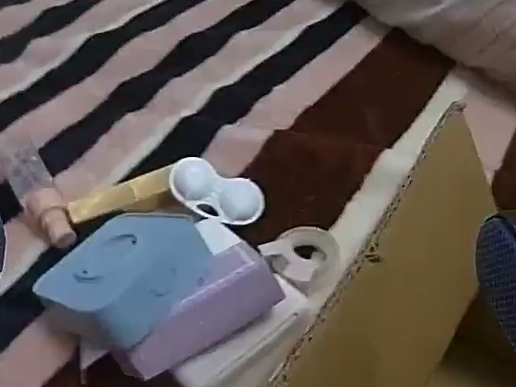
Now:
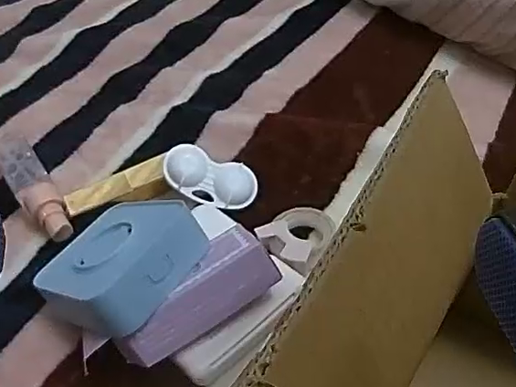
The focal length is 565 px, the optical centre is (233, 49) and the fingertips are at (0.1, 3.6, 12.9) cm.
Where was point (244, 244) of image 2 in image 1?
[248, 261]
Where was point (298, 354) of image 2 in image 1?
[307, 382]
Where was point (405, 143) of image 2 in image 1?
[421, 175]
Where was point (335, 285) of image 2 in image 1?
[347, 315]
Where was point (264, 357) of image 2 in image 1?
[275, 386]
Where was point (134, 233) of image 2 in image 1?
[139, 245]
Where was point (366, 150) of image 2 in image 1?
[374, 172]
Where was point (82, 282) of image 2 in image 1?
[85, 293]
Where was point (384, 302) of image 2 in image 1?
[393, 332]
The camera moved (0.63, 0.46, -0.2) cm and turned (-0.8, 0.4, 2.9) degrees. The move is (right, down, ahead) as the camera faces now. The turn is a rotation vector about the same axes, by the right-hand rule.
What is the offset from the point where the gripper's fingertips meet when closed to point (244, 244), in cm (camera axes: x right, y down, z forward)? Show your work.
In image 1: (248, 261)
Lens distortion: too large to triangulate
Estimated depth ~ 27.8 cm
Right of the camera ~ 0.6 cm
Down from the camera ~ 10.0 cm
From the fingertips = (right, down, depth) - fingertips = (0.6, 10.0, 27.8) - (0.1, 3.6, 12.9) = (0.5, 6.4, 14.9) cm
Would closing now pinch that exact spot? no
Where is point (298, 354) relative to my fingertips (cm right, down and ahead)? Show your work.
In image 1: (307, 382)
Lens distortion: too large to triangulate
Estimated depth ~ 12.8 cm
Right of the camera ~ 1.7 cm
Down from the camera ~ 7.8 cm
From the fingertips = (right, down, depth) - fingertips = (1.7, 7.8, 12.8) - (0.1, 3.6, 12.9) = (1.6, 4.2, -0.1) cm
Would closing now pinch that exact spot? no
